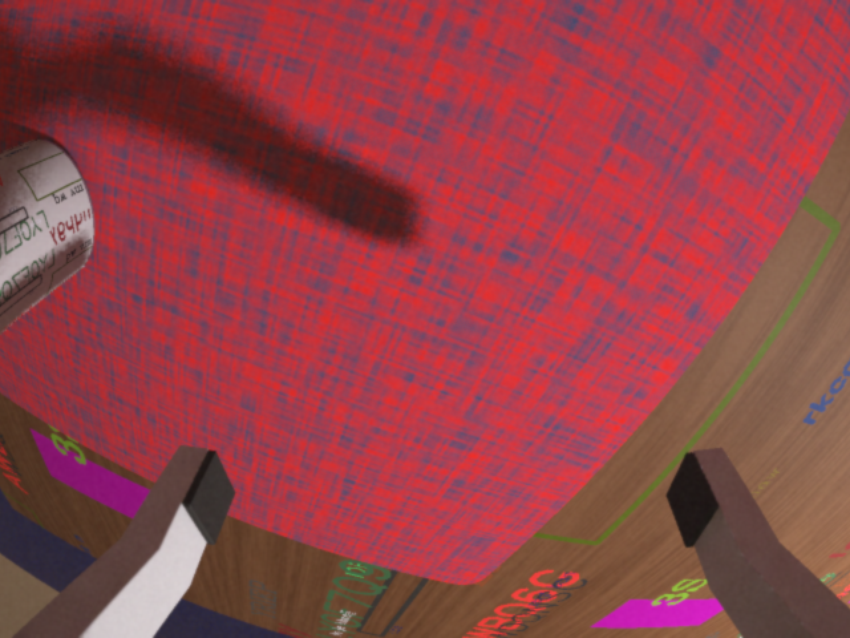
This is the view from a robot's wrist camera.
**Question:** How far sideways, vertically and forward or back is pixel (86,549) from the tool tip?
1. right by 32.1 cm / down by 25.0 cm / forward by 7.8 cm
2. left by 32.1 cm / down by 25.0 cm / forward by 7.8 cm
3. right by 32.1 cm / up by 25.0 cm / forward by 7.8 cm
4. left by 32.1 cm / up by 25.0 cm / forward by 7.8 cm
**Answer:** 2.

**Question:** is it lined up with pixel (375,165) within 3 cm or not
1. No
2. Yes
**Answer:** 1.

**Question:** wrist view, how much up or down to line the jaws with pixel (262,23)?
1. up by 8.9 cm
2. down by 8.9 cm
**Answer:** 1.

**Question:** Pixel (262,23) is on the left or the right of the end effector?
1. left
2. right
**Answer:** 1.

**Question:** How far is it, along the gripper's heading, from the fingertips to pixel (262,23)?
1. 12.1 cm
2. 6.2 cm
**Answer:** 2.

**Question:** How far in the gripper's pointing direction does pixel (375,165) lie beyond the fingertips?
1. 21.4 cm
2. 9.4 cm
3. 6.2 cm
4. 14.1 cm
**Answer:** 3.

